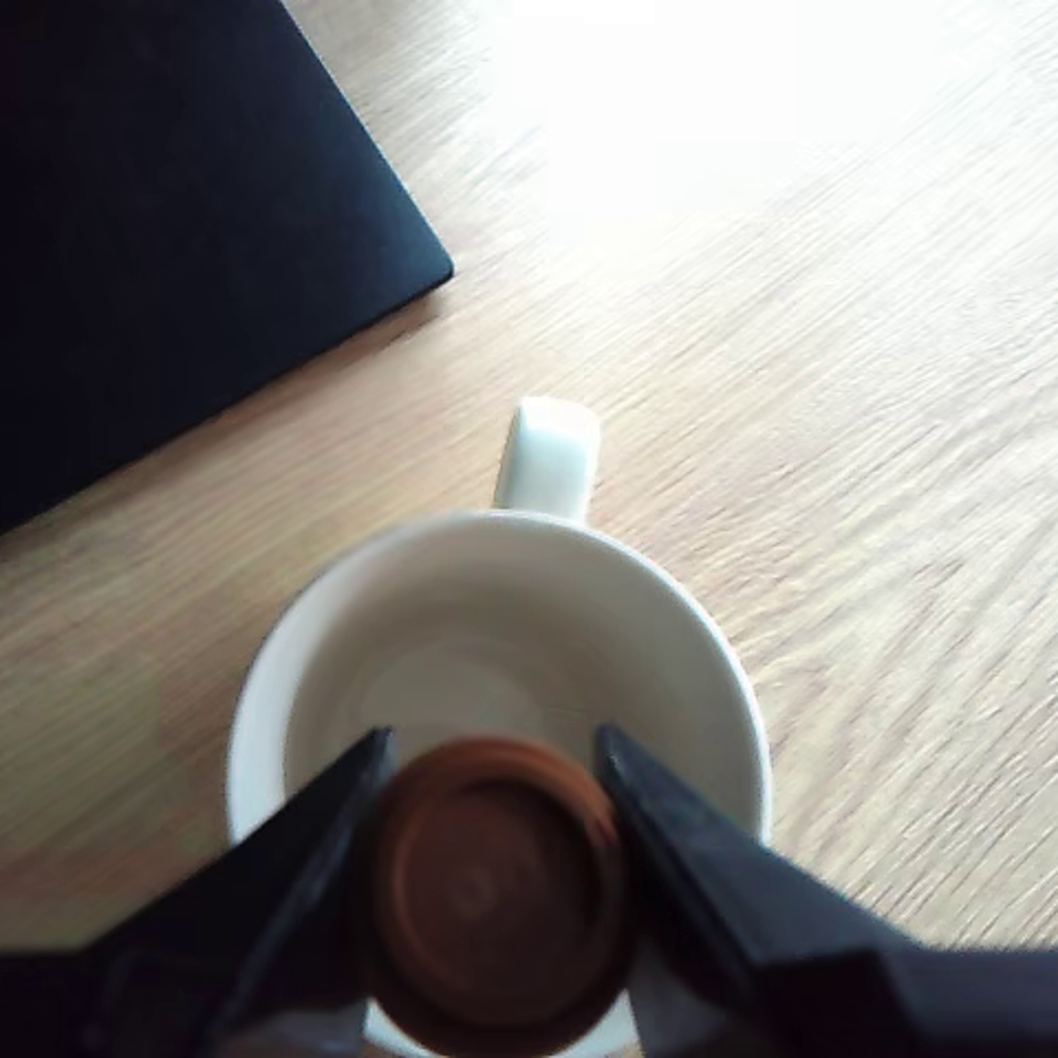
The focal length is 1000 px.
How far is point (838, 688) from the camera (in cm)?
23.4
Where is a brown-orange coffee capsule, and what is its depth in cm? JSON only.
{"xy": [499, 893], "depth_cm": 9.4}
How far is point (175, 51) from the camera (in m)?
0.25
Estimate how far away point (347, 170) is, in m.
0.25
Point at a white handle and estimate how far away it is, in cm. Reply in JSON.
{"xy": [547, 457], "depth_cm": 17.0}
